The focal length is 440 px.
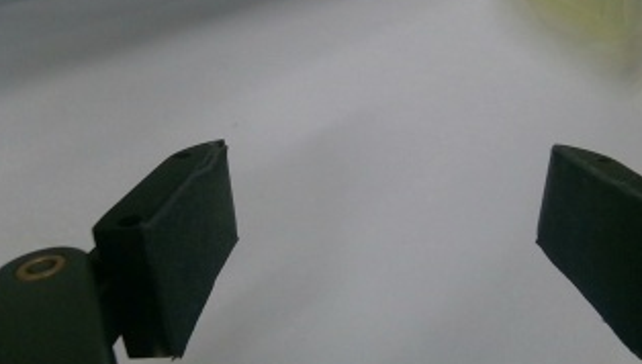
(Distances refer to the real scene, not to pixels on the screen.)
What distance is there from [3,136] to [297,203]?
107 millimetres

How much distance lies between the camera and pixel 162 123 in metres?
0.182

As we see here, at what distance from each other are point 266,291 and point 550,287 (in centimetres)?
13.0

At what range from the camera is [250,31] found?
0.697 feet

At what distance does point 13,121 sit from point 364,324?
5.85 inches

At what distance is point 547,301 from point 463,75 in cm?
12.4

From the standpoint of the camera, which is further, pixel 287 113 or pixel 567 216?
pixel 287 113

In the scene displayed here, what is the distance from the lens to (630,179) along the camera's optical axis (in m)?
0.081

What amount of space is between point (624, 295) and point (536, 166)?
15.9 centimetres

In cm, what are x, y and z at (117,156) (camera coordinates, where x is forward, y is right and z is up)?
(17.2, -7.6, 1.0)

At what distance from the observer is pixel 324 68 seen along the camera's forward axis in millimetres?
215

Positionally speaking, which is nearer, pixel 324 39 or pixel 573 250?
pixel 573 250

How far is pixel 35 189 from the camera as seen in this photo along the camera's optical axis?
160mm

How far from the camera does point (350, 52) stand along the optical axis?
8.79 inches

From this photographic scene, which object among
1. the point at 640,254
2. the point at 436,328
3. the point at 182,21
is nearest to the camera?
the point at 640,254

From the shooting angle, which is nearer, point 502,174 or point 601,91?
point 502,174

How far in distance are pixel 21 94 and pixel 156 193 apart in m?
0.127

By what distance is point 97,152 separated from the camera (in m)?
0.171

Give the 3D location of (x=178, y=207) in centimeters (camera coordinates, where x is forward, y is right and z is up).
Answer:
(8.2, -2.5, -0.5)

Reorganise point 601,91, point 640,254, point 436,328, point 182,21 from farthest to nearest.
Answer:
point 601,91, point 182,21, point 436,328, point 640,254

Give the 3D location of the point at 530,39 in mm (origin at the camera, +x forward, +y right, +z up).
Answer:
(265, 131, 89)

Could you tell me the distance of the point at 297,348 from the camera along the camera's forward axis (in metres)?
0.159

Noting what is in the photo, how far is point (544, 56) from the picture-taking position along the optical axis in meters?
0.262
